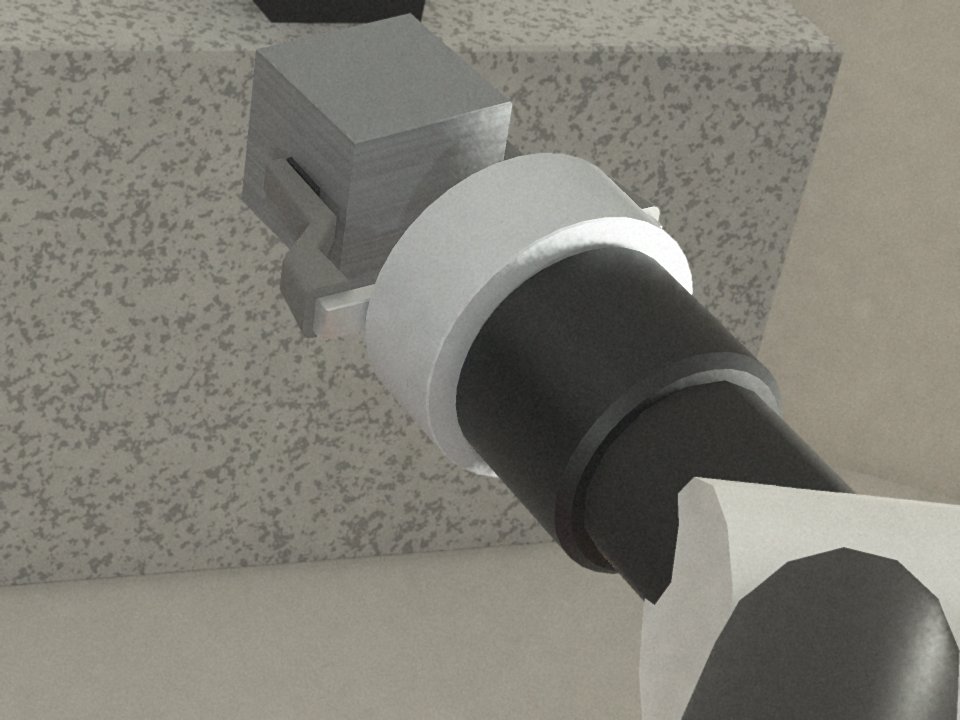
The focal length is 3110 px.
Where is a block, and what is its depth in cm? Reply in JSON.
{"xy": [370, 131], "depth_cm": 83.7}
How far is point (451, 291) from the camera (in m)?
0.786
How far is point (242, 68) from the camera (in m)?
2.701
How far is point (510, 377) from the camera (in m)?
0.775
